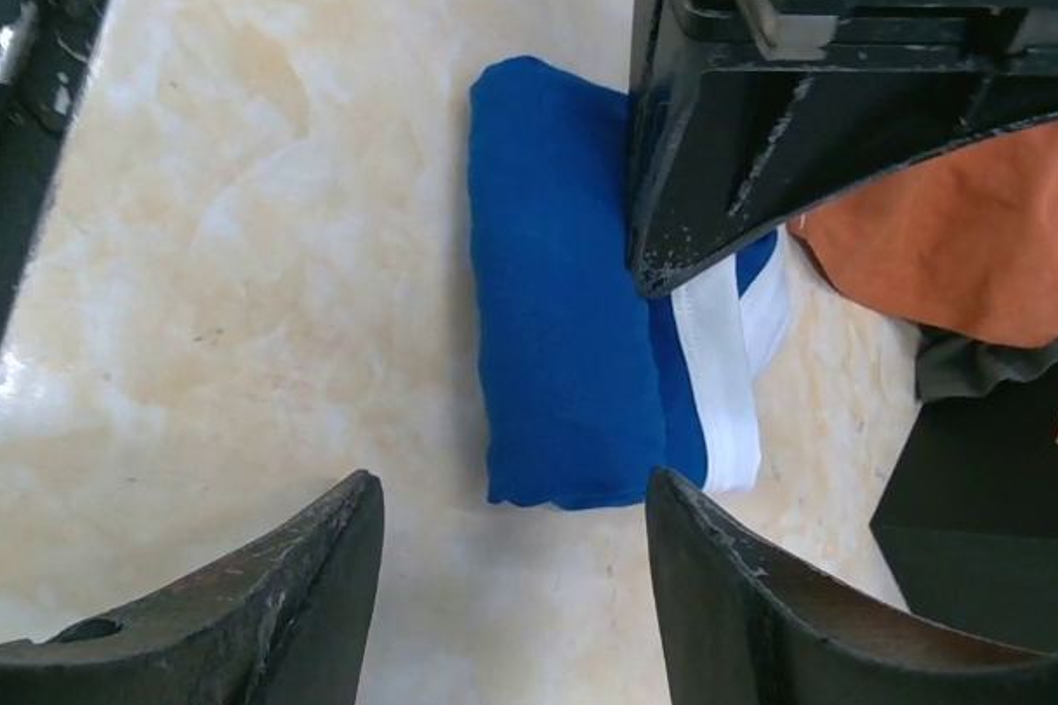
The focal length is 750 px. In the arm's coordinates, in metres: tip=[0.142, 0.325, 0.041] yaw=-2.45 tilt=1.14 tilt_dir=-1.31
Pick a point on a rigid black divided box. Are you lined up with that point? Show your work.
Rigid black divided box: at (1053, 544)
Going straight down, the gripper lands at: (419, 484)
Offset right in the picture ~ 0.217 m
Offset up in the picture ~ -0.023 m
Picture right, in the arm's axes = (cos(yaw), sin(yaw)) = (cos(-2.45), sin(-2.45)) = (-0.770, -0.638)
Picture up, in the arm's axes = (-sin(yaw), cos(yaw)) = (0.638, -0.770)
Move = offset right * picture right + offset up * picture up = 0.217 * (-0.770, -0.638) + (-0.023) * (0.638, -0.770) = (-0.182, -0.121) m
New position = tip + move = (0.142, 0.325) + (-0.182, -0.121) = (-0.040, 0.204) m
Length of the move = sqrt((-0.182)**2 + (-0.121)**2) = 0.219 m
Lined up (within 0.02 m)? 0.219 >= 0.02, so no
